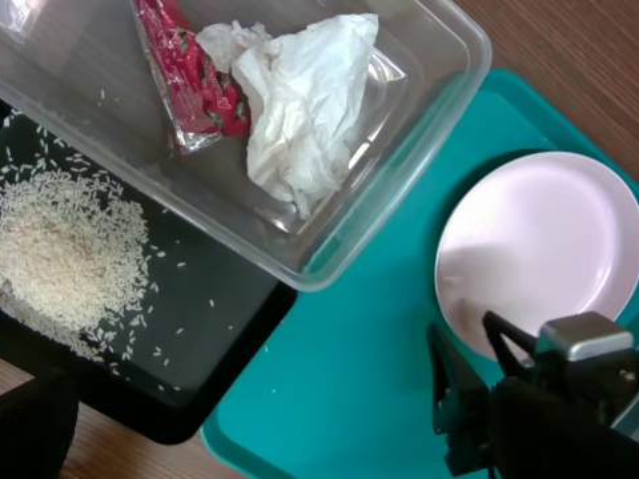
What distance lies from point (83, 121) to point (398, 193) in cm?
23.8

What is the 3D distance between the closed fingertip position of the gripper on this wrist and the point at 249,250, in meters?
0.17

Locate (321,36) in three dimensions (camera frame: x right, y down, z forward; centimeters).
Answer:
(0.1, -13.6, 28.9)

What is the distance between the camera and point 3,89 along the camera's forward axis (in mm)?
227

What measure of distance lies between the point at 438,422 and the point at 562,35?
0.32 meters

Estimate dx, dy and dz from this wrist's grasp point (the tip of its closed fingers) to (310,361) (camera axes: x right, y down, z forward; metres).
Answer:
(0.000, 0.077, 0.299)

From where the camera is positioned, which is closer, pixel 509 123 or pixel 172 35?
pixel 172 35

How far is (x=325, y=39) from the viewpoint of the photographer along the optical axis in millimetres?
290

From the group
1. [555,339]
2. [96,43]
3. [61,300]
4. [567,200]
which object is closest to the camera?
[555,339]

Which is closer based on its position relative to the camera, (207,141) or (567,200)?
(207,141)

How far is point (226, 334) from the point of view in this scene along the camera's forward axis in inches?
14.87

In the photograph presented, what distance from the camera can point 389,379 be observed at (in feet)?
1.34

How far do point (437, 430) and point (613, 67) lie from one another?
1.078 feet

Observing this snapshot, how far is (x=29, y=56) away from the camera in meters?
0.30

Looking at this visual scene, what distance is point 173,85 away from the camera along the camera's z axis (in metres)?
0.29

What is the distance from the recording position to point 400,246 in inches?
15.05

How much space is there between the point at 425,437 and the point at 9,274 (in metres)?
0.41

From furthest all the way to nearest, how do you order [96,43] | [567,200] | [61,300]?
[567,200] > [61,300] > [96,43]

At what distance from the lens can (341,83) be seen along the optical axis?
30.2 cm

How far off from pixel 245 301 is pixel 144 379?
0.12 metres

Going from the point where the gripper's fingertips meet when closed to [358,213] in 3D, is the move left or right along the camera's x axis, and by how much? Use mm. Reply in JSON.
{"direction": "right", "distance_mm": 37}

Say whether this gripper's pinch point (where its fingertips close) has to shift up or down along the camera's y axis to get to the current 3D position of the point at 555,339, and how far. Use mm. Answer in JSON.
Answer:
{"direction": "down", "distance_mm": 21}

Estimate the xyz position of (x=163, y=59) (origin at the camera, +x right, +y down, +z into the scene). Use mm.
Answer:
(-107, -124, 288)

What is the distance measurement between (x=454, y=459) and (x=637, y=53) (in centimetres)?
35.8

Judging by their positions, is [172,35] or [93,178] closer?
[172,35]

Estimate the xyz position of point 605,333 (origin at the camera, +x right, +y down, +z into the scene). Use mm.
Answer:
(154, 51, 245)

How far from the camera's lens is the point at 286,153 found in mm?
313
